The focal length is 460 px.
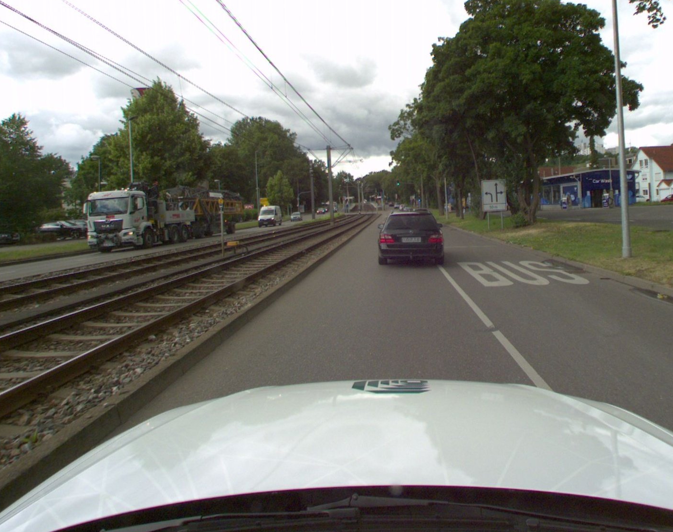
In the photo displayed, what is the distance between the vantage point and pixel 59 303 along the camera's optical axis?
8.36 metres

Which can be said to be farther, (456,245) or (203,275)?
(456,245)

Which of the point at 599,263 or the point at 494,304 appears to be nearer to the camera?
the point at 494,304

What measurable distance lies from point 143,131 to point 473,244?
2659cm

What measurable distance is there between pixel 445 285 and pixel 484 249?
7812mm

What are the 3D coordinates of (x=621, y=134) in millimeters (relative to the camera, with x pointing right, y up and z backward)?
(6714, 3007, -9940)

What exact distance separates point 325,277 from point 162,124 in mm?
28982

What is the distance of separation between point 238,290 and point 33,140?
29.0 m

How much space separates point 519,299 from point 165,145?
109 ft

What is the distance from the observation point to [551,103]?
1890cm

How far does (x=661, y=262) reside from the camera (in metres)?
8.91

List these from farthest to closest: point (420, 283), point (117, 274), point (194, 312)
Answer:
point (117, 274) > point (420, 283) > point (194, 312)

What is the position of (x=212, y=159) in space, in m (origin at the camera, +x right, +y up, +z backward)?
(-9.72, 8.49, -37.53)

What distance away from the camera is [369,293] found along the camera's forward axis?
8521 mm

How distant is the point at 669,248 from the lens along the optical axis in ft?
34.6

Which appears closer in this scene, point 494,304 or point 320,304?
point 494,304

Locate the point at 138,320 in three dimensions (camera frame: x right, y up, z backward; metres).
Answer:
(-2.83, -0.74, -7.26)

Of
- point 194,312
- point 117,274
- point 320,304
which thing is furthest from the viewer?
point 117,274

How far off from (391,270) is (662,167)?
275 ft

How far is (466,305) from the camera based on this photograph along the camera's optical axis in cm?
718

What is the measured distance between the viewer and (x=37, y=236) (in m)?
31.0

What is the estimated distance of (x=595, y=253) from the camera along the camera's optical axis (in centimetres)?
1145

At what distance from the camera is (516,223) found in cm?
2217
